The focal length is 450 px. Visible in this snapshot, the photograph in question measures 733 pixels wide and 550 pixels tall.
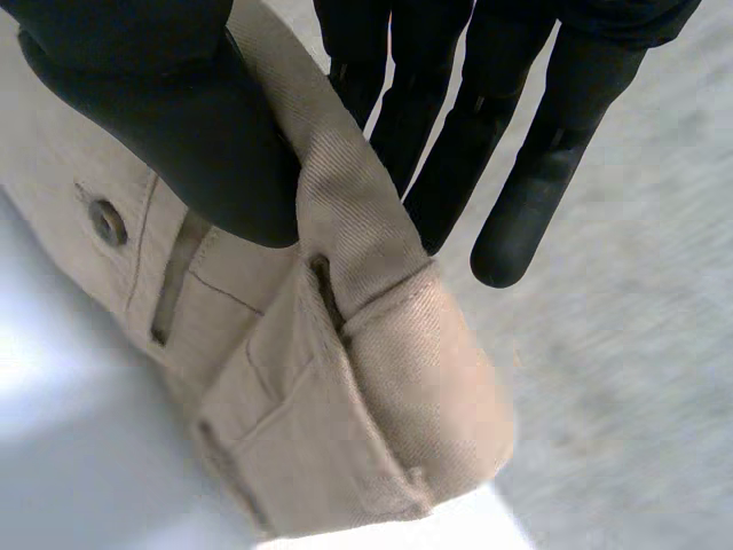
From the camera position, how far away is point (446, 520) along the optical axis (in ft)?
1.30

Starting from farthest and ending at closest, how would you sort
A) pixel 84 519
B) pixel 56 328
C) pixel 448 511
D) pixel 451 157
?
pixel 448 511, pixel 56 328, pixel 84 519, pixel 451 157

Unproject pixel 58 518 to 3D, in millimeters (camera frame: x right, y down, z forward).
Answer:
(-117, 95, 172)

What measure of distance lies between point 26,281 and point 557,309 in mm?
480

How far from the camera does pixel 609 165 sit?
1.585ft

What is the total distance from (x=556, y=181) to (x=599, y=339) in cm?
43.5

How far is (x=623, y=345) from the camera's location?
1.574ft

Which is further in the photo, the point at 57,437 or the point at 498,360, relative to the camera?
the point at 498,360

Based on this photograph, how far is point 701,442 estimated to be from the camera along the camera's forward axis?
45.3 cm

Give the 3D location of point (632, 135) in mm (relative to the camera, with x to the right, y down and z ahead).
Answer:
(286, -144, 474)

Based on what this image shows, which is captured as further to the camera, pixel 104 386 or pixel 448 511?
pixel 448 511

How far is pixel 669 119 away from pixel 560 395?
1.031 ft

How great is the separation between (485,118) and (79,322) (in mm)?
218

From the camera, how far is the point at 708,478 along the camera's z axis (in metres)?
0.45

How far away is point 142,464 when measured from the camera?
0.21m

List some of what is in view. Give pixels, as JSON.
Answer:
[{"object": "shorts", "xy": [332, 378]}]

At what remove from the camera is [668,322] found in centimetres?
46.3

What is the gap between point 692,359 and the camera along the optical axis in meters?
0.46
